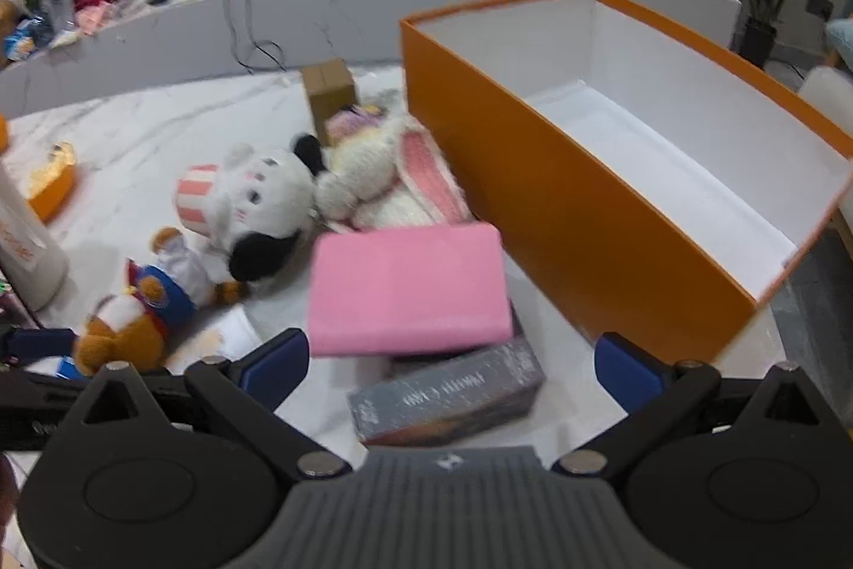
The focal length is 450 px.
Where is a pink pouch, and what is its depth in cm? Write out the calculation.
Position in the image: (408, 290)
Opposite edges: (308, 298), (506, 284)
Size in pixels = √((506 - 308)² + (298 - 284)²) = 198 px
True size ≈ 10.0 cm
Distance = focal length × true size / size in pixels = 450 × 10.0 / 198 = 22.7 cm
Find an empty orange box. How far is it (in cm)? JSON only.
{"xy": [579, 207], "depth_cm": 21.2}
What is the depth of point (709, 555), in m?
0.035
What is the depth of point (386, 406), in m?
0.178
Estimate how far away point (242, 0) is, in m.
1.160
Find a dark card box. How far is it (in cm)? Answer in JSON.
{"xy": [450, 392], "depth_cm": 18.3}
